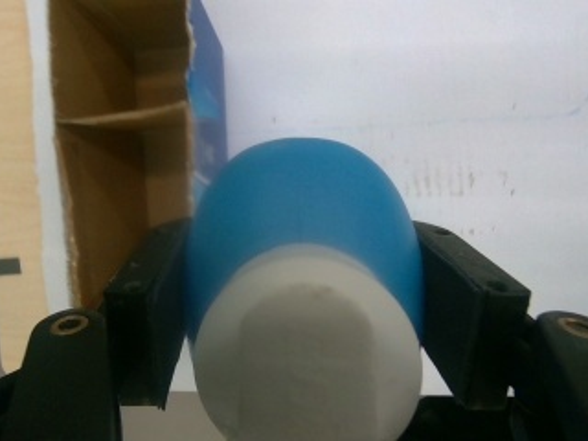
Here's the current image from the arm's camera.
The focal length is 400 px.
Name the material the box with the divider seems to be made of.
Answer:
It seems to be made of cardboard.
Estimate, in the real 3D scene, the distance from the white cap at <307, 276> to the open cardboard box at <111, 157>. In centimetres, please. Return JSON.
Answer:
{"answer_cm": 33.1}
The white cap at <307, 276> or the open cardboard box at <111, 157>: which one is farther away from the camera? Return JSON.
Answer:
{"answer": "open cardboard box"}
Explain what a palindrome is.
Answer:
A palindrome is a word or phrase that reads the same forwards and backwards, such as "level".
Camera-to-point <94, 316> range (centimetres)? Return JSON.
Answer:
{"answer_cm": 6.9}
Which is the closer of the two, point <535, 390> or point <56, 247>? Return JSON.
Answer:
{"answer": "point <535, 390>"}
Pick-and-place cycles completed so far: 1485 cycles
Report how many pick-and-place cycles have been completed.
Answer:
So far, 1485 cycles have been completed.
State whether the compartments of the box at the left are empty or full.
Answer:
The compartments that can be seen look empty.
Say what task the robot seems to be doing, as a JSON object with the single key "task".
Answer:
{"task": "holding a blue and white object in the gripper next to a divided box, perhaps to place it inside"}
